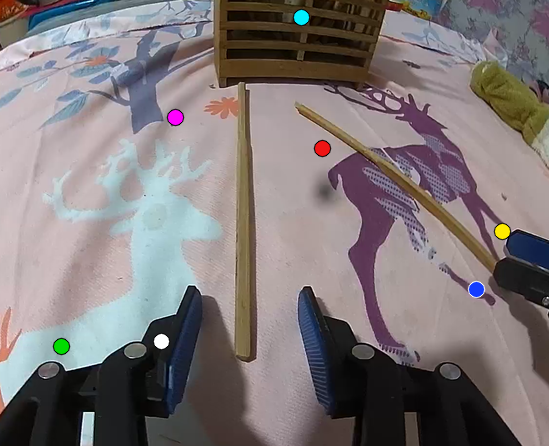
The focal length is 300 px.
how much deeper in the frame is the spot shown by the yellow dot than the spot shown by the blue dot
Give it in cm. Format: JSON {"result_cm": 3.0}
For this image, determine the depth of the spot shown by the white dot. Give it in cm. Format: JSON {"result_cm": 8.0}
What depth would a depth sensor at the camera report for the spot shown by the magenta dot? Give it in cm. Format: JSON {"result_cm": 19.2}
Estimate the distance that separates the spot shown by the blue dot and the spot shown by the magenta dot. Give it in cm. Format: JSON {"result_cm": 22.7}
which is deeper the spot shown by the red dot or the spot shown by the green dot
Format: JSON {"result": "spot shown by the red dot"}
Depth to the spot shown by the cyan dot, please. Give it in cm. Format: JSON {"result_cm": 19.8}
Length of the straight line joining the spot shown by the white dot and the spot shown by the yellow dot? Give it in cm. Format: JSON {"result_cm": 23.2}
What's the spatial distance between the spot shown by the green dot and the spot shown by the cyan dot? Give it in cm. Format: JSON {"result_cm": 26.7}
